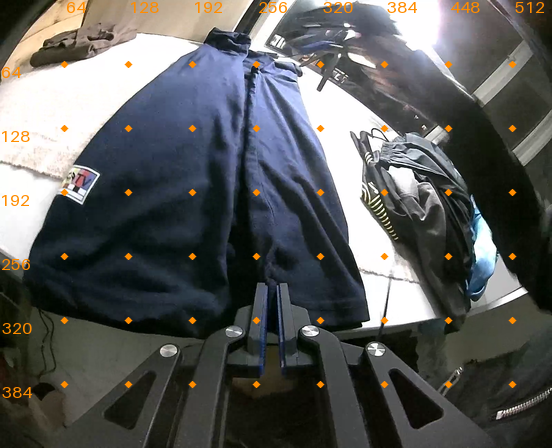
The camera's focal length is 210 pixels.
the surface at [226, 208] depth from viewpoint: 6.7 inches.
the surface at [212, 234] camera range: 6.3 inches.
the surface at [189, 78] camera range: 9.0 inches.
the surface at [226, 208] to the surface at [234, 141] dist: 3.4 inches.
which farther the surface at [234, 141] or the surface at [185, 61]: The surface at [185, 61].
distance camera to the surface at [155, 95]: 7.4 inches.
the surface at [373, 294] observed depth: 8.7 inches.
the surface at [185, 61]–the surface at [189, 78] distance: 3.5 inches.
